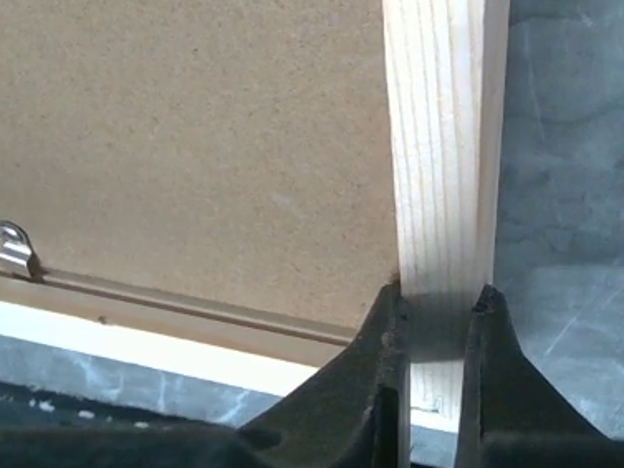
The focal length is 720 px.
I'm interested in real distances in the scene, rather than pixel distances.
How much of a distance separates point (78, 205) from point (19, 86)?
0.031 m

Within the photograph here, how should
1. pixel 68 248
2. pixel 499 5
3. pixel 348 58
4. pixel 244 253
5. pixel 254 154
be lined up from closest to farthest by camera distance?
pixel 499 5 → pixel 348 58 → pixel 254 154 → pixel 244 253 → pixel 68 248

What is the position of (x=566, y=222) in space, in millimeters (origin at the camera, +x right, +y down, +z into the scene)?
(52, -2, 140)

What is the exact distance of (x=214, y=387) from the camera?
0.241m

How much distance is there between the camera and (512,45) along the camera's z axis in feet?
0.386

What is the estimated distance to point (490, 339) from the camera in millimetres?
107

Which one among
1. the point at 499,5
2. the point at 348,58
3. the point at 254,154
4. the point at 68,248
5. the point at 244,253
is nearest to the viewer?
the point at 499,5

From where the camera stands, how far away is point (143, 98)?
0.503 feet

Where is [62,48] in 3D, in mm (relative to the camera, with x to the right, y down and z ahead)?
(-48, -37, 153)

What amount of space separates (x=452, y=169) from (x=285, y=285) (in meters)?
0.068

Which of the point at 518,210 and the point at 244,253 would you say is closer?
the point at 518,210

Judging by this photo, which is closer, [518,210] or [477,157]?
[477,157]

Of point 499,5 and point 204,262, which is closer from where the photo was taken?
point 499,5

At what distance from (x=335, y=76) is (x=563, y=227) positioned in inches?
2.18

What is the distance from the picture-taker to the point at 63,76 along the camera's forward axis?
15.8 centimetres

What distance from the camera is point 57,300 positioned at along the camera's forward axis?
205mm

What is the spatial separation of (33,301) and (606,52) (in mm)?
159

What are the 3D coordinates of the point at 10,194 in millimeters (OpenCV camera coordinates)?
(-70, -10, 192)

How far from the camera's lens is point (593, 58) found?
113 millimetres

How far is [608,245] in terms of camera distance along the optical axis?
14.0 cm

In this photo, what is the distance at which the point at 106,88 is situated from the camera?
15.5 centimetres

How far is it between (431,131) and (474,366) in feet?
0.126
